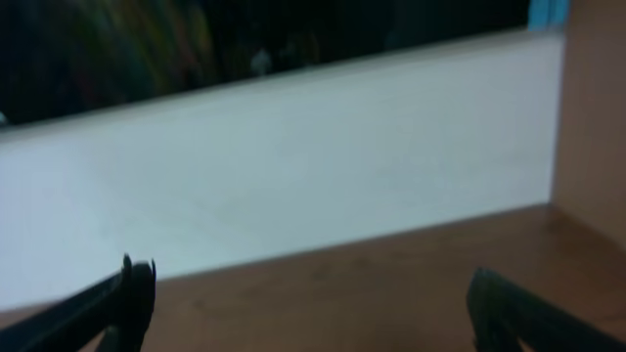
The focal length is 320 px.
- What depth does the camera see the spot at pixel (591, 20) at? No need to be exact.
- 544 mm
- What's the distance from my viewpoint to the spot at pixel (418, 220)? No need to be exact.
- 712 mm
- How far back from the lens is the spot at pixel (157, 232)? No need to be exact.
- 681 mm
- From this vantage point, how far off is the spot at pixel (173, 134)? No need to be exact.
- 613 mm
